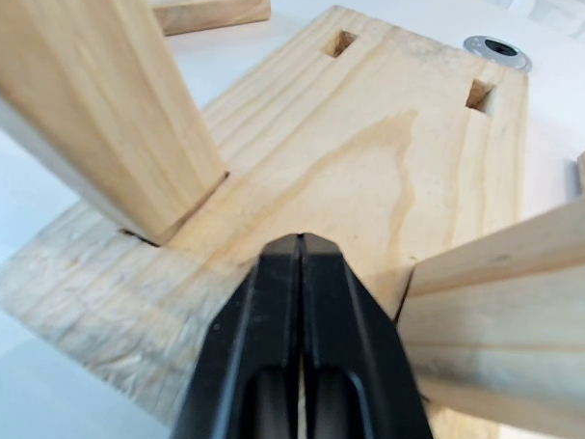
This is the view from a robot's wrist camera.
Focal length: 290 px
Of the spot at column 461, row 404 and the grainy board at column 363, row 151, which one is farther from the camera?
A: the spot at column 461, row 404 B: the grainy board at column 363, row 151
B
